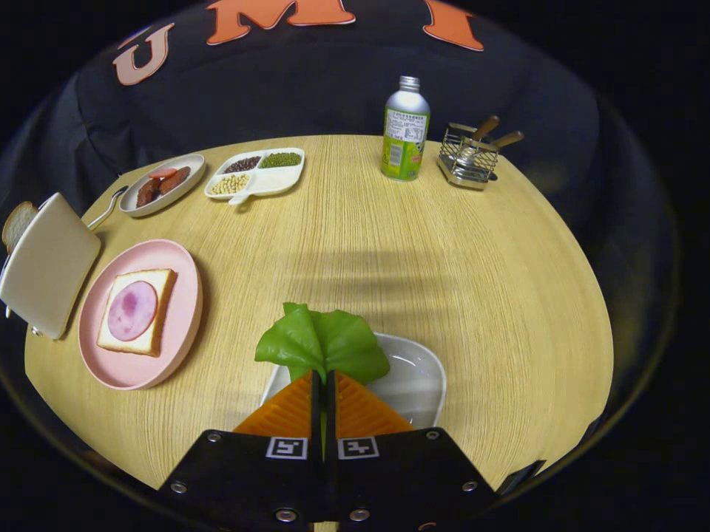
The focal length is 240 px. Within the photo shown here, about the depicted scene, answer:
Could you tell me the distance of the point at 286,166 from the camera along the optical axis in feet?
1.133

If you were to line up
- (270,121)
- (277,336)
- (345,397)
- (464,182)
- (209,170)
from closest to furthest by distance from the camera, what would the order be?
(345,397)
(277,336)
(464,182)
(209,170)
(270,121)

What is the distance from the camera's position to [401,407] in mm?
162

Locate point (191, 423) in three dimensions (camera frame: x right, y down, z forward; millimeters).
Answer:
(-144, 167, 136)

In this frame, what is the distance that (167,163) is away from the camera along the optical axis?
1.245 feet

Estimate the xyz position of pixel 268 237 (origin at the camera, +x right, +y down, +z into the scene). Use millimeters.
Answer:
(-102, -40, 275)

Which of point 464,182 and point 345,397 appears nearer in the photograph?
point 345,397

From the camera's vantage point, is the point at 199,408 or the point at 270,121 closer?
the point at 199,408

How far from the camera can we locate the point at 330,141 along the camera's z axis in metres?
0.448

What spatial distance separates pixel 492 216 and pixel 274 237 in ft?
1.001

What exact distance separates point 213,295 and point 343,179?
0.851 ft

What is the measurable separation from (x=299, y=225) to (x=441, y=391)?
25.4 cm

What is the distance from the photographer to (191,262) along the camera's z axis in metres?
0.215

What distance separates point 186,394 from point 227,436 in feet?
0.534

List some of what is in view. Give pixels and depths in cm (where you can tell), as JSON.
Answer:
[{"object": "pink plate", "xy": [181, 325]}, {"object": "leafy greens", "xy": [322, 341], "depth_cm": 14.9}, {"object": "green-labelled bottle", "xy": [404, 133], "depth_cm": 26.7}, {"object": "toaster", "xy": [48, 263]}, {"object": "wooden table", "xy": [399, 258], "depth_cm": 26.1}]

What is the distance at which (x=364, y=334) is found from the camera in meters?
0.159

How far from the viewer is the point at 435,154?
42.3 centimetres

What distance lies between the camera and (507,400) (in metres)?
0.166
